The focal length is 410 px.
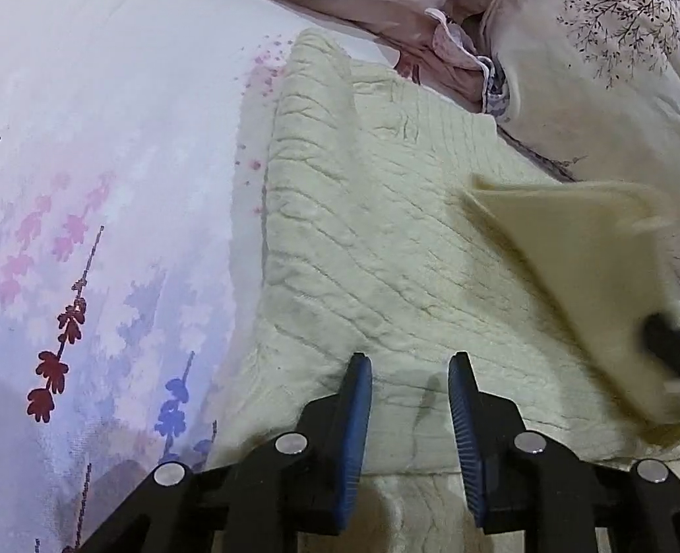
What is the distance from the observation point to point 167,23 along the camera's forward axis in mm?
163

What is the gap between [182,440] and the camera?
0.325ft

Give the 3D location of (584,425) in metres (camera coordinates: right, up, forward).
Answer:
(0.107, -0.070, 0.151)

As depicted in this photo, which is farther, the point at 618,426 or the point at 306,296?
the point at 618,426

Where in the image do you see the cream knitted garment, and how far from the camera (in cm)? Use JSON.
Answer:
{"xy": [384, 232], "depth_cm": 14.8}

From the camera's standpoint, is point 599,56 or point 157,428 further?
point 599,56

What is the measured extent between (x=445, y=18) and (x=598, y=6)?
0.111 meters

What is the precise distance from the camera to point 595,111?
0.234m

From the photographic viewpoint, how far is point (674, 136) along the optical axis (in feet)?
0.728

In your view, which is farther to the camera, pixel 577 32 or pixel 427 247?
pixel 577 32

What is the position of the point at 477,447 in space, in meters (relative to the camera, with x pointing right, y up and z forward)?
(0.028, -0.036, 0.076)

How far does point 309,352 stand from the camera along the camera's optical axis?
0.373 feet

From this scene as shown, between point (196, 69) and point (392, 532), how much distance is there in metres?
0.196

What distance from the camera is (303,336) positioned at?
11.4cm

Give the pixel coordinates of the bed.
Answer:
[48, 133]

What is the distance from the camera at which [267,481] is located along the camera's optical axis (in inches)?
2.77

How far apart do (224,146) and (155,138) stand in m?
0.028

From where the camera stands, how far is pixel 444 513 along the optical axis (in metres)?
0.113
